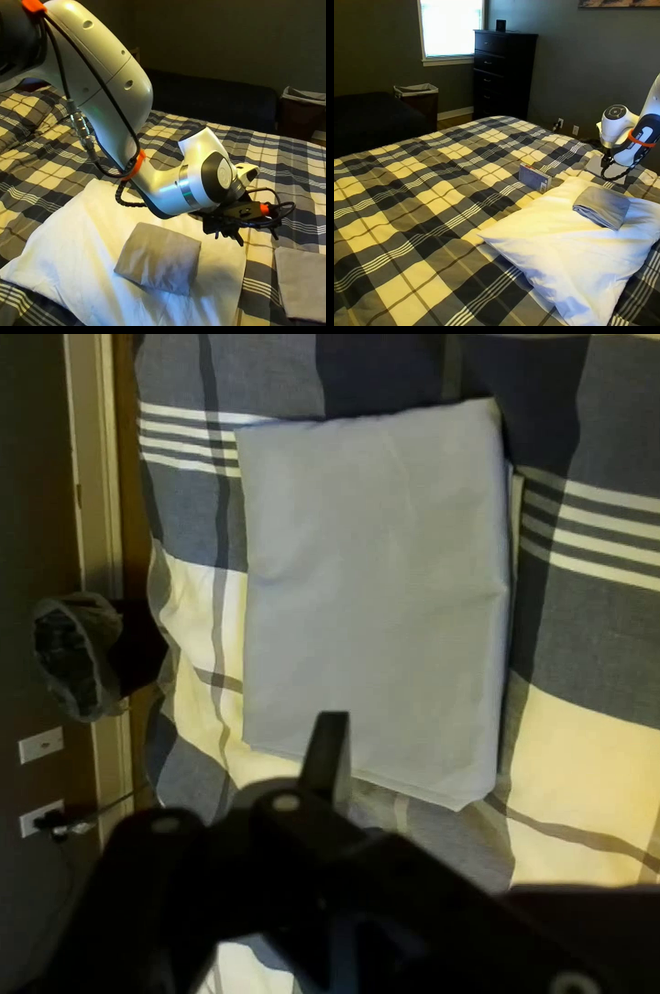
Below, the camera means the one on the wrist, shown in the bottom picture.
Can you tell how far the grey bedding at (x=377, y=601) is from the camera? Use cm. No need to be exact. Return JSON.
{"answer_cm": 37}
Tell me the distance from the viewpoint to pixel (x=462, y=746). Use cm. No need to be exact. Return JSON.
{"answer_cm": 35}
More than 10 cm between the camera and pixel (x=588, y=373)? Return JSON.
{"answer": true}
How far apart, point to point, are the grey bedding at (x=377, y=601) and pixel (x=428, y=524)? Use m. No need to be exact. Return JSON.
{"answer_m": 0.05}
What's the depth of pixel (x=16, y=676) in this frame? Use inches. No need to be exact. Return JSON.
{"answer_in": 67}
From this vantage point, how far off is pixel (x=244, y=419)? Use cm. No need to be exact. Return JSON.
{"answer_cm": 41}
